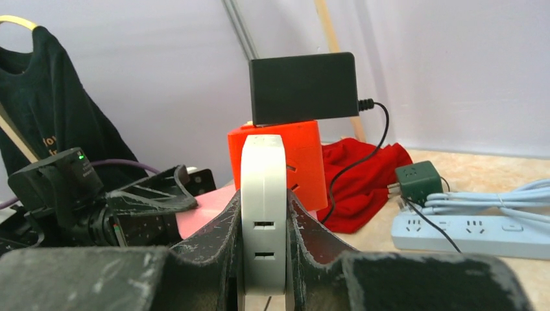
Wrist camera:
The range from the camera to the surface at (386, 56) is 23.1 inches.
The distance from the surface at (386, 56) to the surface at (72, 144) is 22.7 inches.
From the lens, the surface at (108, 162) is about 15.1 inches away.
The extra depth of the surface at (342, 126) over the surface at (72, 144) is 16.6 inches.
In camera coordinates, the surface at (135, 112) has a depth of 28.7 inches.
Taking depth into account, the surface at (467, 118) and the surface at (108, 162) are 24.2 inches apart.
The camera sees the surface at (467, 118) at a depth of 20.7 inches.
